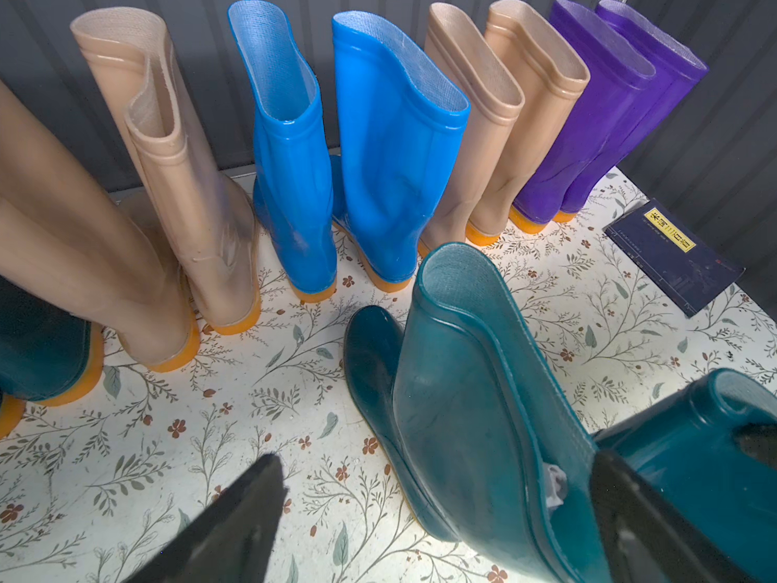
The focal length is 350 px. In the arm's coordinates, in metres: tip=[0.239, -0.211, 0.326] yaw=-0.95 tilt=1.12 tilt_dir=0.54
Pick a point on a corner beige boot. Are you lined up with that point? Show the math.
Corner beige boot: pixel (123, 38)
Where the gripper would land if lowered straight down: (382, 527)
Offset right in the image ≈ -0.224 m
Offset up in the image ≈ 0.265 m
Image right, in the arm's axes = (cos(yaw), sin(yaw)) = (cos(-0.95), sin(-0.95)) = (0.582, -0.813)
Image up, in the arm's axes = (-sin(yaw), cos(yaw)) = (0.813, 0.582)
Move = offset right × image right + offset up × image up = -0.224 × (0.582, -0.813) + 0.265 × (0.813, 0.582) = (0.085, 0.336) m
Goal = tip + move = (0.239, -0.211) + (0.085, 0.336) = (0.324, 0.125) m
Length of the move = √(0.085² + 0.336²) = 0.347 m
Lined up (within 0.02 m)? 0.347 ≥ 0.02, so no
